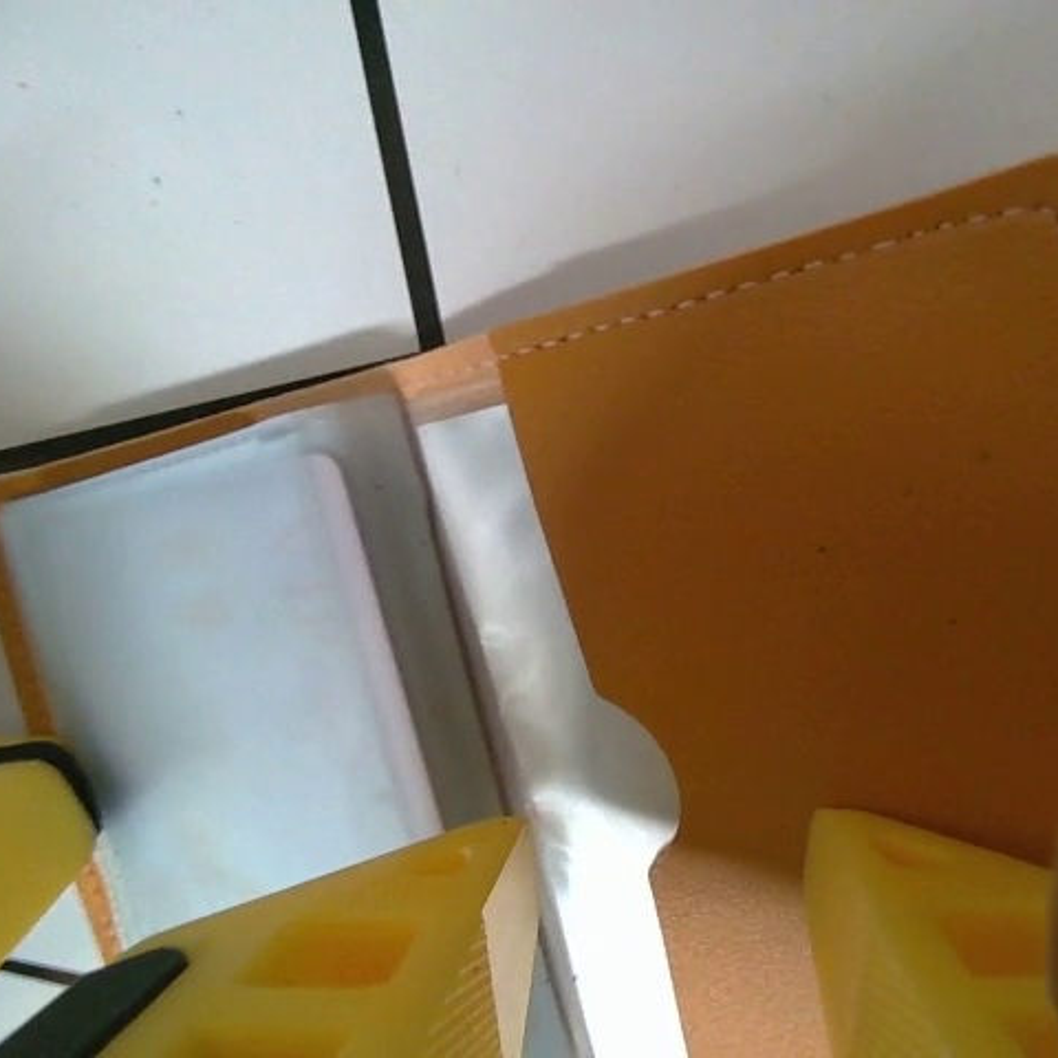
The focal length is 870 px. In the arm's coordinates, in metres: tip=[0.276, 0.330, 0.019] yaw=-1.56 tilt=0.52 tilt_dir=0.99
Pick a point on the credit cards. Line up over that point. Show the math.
Credit cards: pixel (219, 640)
Where the gripper would land: (689, 843)
Error right in the picture ≈ -0.057 m
Error up in the picture ≈ 0.020 m
Picture right, in the arm's axes = (cos(yaw), sin(yaw)) = (cos(-1.56), sin(-1.56)) = (0.011, -1.000)
Picture up, in the arm's axes = (-sin(yaw), cos(yaw)) = (1.000, 0.011)
Move = error right × picture right + error up × picture up = -0.057 × (0.011, -1.000) + 0.020 × (1.000, 0.011) = (0.019, 0.057) m
Goal = tip + move = (0.276, 0.330) + (0.019, 0.057) = (0.295, 0.387) m
Length of the move = √(0.019² + 0.057²) = 0.060 m
Already lined up (within 0.02 m)? 0.060 ≥ 0.02, so no
